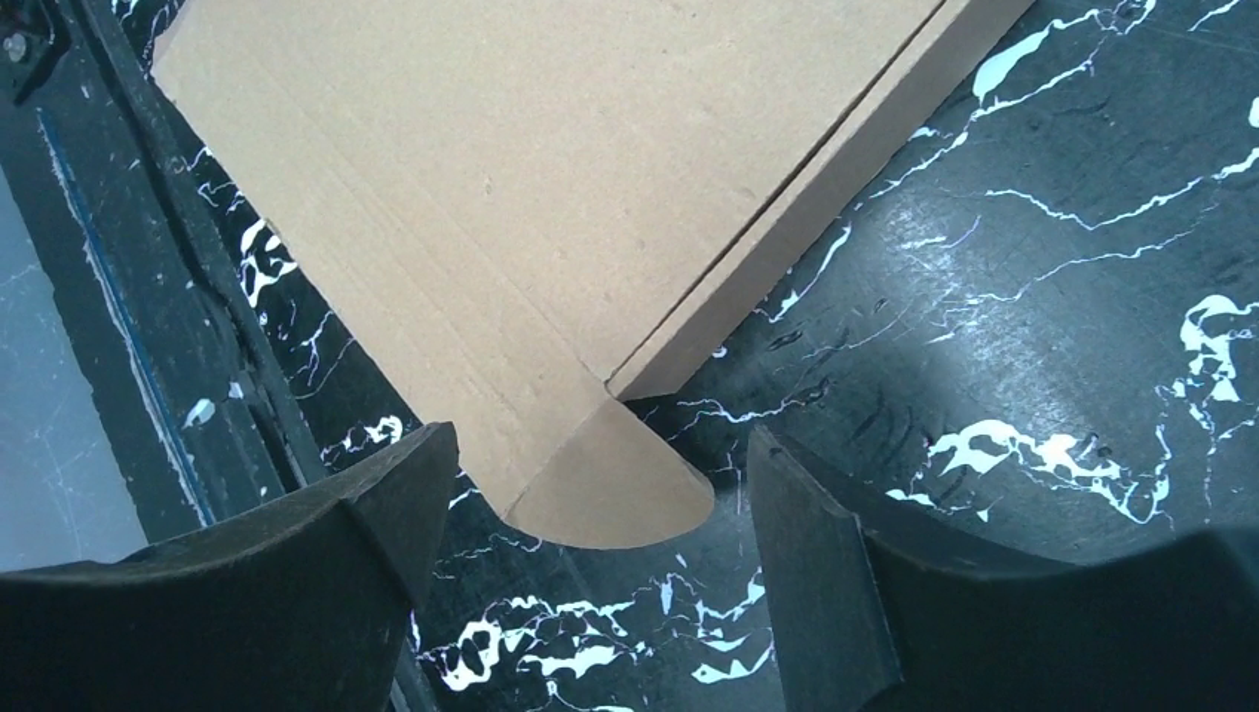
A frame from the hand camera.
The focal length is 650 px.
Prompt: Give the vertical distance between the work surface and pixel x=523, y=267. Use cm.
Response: 6.2 centimetres

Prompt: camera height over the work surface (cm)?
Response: 24.1 centimetres

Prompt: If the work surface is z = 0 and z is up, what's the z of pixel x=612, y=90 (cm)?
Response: 6.2 centimetres

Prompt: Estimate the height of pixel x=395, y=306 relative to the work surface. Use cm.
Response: 6.3 centimetres

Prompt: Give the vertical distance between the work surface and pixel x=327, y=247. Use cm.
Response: 6.3 centimetres

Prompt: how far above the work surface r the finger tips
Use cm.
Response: 10.7 centimetres

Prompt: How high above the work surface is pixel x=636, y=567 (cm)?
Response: 0.0 centimetres

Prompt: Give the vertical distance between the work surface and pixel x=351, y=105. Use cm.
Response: 6.3 centimetres

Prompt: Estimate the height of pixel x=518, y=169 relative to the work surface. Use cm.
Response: 6.2 centimetres

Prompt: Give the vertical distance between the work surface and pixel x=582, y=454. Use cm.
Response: 6.0 centimetres

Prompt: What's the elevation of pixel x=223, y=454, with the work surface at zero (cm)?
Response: 0.0 centimetres

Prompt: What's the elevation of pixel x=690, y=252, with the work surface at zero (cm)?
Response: 6.2 centimetres

